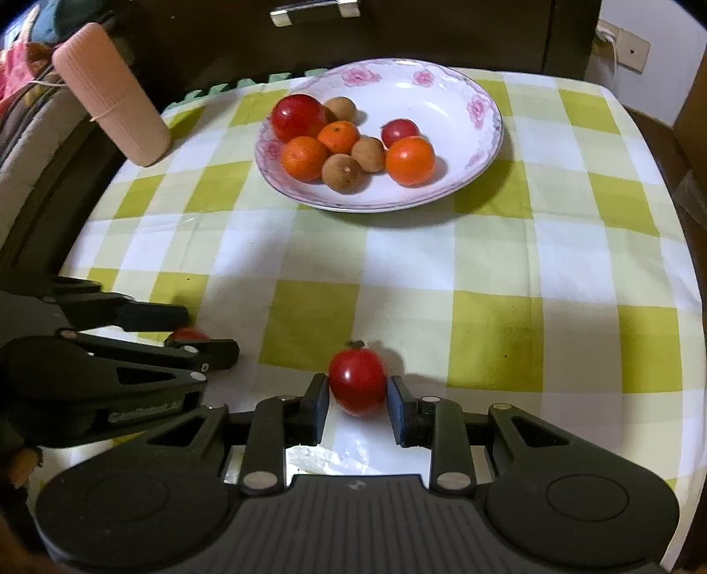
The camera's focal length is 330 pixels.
Camera distance of the surface at [453, 238], in centimeters? Format: JSON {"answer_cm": 19.4}
Give the depth of the surface at [602, 219] relative to the camera. Give it in centimeters. Format: JSON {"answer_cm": 17.6}
Tell me which of the surface at [322, 322] and the surface at [500, 86] is more distant from the lens. Format: JSON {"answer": "surface at [500, 86]"}
The surface at [511, 134]: less than 50 cm from camera? Format: JSON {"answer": true}
Can you tell how much farther the camera is from the surface at [397, 109] than from the surface at [579, 250], in centimeters? Format: JSON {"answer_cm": 6.2}
